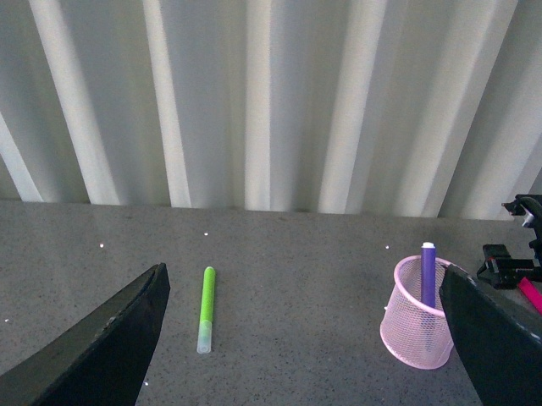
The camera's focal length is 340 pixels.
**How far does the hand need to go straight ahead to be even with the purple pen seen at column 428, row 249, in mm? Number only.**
229

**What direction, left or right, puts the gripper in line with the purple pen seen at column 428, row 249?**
right

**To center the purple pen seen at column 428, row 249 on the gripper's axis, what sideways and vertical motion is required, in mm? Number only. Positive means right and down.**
(169, 161)

